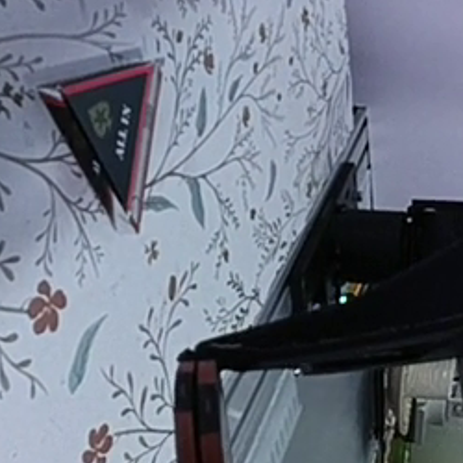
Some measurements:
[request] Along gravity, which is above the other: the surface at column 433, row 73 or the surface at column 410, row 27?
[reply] the surface at column 433, row 73
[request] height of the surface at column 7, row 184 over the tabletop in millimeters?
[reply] 0mm
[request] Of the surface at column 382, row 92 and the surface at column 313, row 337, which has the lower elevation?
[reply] the surface at column 382, row 92
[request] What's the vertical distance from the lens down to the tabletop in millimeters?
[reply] 125mm
